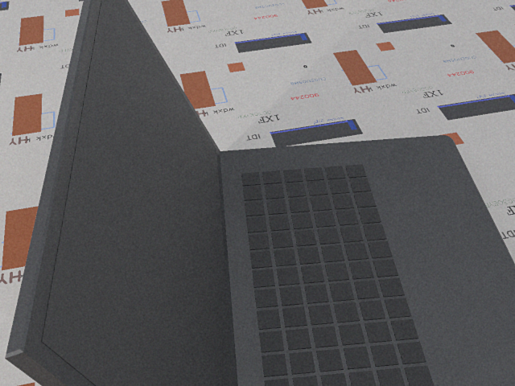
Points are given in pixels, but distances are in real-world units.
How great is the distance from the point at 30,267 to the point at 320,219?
1.031ft

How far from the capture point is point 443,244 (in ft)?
1.702

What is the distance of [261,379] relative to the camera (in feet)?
1.424

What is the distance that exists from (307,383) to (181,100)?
25.2 cm

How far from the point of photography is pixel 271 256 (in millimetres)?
512

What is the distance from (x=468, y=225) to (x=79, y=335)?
0.364 meters

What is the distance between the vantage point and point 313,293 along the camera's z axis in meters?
0.484

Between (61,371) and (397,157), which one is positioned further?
(397,157)

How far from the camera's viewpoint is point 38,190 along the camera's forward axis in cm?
59.1

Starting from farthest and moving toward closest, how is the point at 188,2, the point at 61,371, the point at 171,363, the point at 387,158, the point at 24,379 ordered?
the point at 188,2 → the point at 387,158 → the point at 24,379 → the point at 171,363 → the point at 61,371

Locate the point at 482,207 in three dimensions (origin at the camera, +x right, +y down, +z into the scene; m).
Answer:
(0.190, 0.013, 0.548)

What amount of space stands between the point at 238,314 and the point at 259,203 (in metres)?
0.115

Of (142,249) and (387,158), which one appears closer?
(142,249)

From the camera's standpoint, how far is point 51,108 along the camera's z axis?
68.2 cm

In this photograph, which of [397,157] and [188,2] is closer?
[397,157]

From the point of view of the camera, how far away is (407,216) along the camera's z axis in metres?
0.542

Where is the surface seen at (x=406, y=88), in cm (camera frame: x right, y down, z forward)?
(16.1, -11.2, 69.8)

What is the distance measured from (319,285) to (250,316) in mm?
58

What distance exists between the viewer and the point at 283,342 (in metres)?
0.454

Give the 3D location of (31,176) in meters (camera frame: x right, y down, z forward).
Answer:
(-0.211, -0.015, 0.605)

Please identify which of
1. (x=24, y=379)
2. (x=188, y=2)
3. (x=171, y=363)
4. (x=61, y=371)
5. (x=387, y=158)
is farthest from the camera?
(x=188, y=2)

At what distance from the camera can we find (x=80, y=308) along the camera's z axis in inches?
10.89

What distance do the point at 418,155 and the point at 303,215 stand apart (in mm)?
135
